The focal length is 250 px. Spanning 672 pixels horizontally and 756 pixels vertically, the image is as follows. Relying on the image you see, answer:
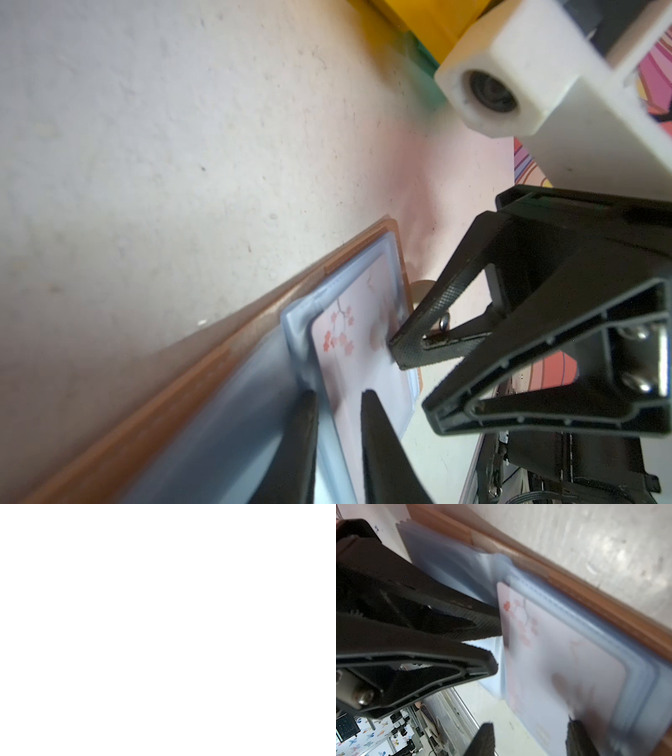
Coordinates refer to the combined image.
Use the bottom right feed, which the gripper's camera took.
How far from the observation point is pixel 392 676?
142 millimetres

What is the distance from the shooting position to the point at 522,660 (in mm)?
121

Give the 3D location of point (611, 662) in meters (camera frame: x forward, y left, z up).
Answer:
(0.072, -0.033, -0.009)

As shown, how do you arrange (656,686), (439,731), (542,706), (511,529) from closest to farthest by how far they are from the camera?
(656,686) → (511,529) → (542,706) → (439,731)

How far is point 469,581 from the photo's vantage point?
12.3 centimetres

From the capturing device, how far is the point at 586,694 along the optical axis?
9.0 cm

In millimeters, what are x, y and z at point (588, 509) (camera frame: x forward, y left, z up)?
(56, -21, 28)

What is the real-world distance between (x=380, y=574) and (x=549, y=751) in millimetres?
125

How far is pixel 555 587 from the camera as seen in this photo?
8.2 centimetres

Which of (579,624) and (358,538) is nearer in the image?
(579,624)

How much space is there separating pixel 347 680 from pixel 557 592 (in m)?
0.107

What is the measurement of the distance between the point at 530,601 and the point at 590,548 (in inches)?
1.31

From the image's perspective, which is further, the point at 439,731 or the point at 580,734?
the point at 439,731

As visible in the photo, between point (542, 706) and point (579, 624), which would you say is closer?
point (579, 624)

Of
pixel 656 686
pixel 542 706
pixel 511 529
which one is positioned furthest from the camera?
pixel 542 706

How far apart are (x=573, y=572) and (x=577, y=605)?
0.034 ft

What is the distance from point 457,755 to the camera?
2.030 ft

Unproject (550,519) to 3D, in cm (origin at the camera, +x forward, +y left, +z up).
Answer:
(6.8, -1.4, 3.0)

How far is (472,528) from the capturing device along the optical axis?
4.32 inches

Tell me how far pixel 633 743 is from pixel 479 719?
8.58 inches

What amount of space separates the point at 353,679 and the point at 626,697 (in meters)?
0.123

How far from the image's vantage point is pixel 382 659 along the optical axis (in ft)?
0.354

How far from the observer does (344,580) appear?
0.129 meters
